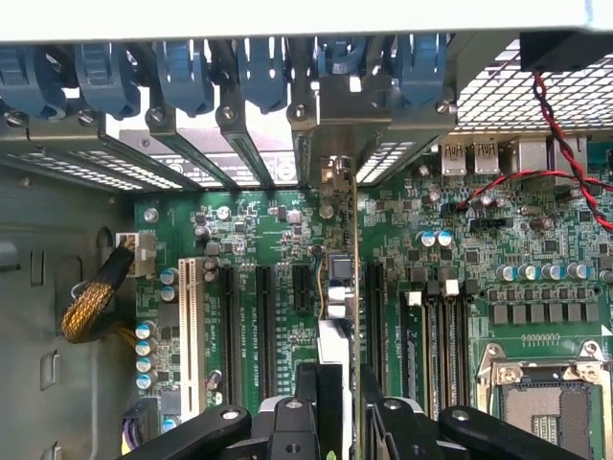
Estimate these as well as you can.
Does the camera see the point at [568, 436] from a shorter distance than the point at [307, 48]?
no
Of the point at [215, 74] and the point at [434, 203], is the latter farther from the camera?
yes
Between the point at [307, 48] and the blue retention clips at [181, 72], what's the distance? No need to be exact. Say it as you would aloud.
thirty-four millimetres
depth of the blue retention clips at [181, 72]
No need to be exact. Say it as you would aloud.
ninety-three millimetres
